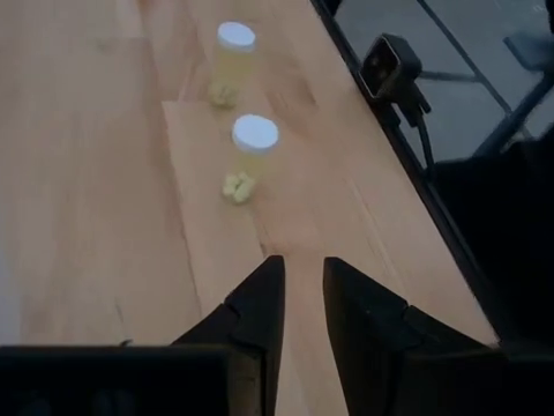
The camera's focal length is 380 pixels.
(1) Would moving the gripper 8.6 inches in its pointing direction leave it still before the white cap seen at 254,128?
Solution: nope
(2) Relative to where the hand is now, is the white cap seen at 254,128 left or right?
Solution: For the white cap seen at 254,128, it's left.
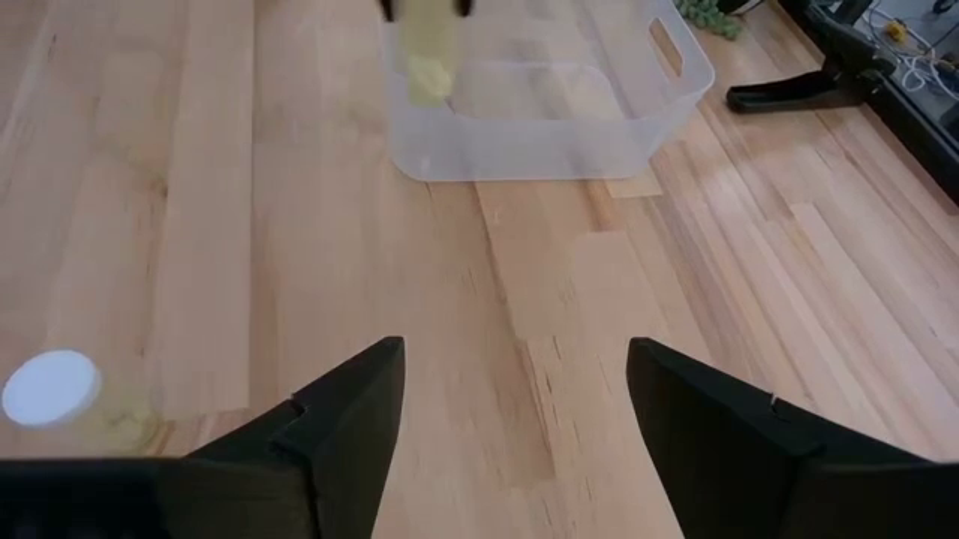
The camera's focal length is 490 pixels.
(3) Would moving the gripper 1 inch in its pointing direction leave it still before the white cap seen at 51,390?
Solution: yep
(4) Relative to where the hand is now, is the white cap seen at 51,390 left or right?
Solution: For the white cap seen at 51,390, it's left.
